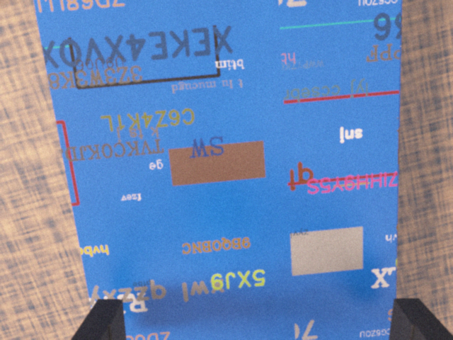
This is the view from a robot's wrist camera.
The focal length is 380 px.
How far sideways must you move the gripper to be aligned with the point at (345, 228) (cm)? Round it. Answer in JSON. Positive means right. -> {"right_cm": 4}
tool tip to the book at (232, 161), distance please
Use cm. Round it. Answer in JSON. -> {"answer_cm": 6}
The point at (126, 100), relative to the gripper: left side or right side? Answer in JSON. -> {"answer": "left"}
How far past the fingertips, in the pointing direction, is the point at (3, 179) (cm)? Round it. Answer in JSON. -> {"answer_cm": 3}
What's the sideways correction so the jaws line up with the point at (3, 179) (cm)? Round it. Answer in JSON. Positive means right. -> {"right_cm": -11}
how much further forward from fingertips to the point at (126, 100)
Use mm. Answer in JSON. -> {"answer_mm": 13}
